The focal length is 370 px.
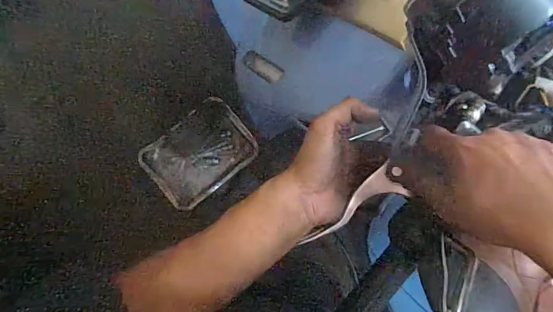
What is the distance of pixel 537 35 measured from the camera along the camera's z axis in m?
0.336

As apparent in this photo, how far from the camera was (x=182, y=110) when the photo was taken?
132.3 centimetres

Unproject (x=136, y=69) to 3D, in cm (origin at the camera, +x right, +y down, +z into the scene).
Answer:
(-49.9, -30.7, 132.6)

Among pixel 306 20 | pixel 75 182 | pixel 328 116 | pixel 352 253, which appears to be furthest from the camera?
pixel 75 182

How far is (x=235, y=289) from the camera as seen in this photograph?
0.335 meters

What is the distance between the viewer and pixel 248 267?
328mm

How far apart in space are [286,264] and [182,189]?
91.1 centimetres

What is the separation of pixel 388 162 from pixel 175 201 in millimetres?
942

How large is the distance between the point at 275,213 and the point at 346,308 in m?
0.118

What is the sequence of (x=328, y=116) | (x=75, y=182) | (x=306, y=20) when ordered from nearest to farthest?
(x=328, y=116), (x=306, y=20), (x=75, y=182)

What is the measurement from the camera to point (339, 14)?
1.600 ft

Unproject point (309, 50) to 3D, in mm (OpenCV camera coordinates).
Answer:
(44, -142, 506)

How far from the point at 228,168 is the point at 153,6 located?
607mm

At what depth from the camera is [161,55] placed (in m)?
1.324

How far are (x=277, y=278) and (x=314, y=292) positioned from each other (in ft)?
0.126

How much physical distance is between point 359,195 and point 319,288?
0.099 m

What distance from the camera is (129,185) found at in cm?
119.0

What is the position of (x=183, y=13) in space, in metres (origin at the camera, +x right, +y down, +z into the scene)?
(-0.319, -0.491, 1.285)

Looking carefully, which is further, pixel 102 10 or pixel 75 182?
pixel 102 10

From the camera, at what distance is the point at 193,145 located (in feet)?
4.016

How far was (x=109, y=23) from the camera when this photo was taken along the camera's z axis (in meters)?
1.262

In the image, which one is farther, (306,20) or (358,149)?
(306,20)

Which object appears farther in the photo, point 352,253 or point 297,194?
point 352,253
